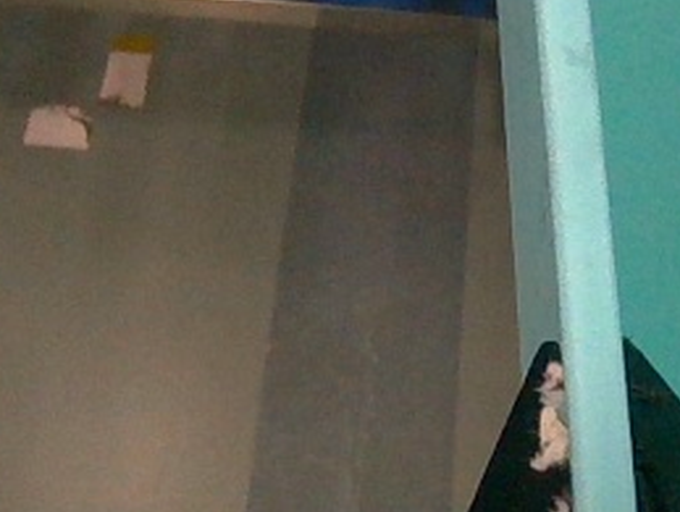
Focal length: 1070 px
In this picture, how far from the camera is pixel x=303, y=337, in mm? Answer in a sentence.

The depth of pixel x=303, y=337 is 1018 mm.

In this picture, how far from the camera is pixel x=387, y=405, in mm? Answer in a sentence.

The depth of pixel x=387, y=405 is 1002 mm.

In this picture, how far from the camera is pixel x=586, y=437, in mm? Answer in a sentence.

The depth of pixel x=586, y=437 is 77 mm.

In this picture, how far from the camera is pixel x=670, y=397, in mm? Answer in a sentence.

The depth of pixel x=670, y=397 is 82 mm.

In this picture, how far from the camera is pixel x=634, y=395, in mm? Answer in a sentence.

The depth of pixel x=634, y=395 is 82 mm.

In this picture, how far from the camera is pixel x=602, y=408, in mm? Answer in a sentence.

The depth of pixel x=602, y=408 is 78 mm.

